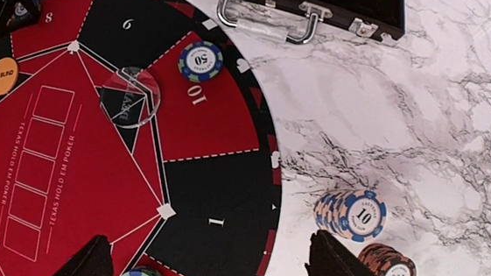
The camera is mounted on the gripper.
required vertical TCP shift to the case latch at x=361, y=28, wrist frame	up by 31 mm
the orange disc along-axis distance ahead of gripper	230 mm
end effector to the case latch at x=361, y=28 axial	220 mm
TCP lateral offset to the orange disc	left by 246 mm
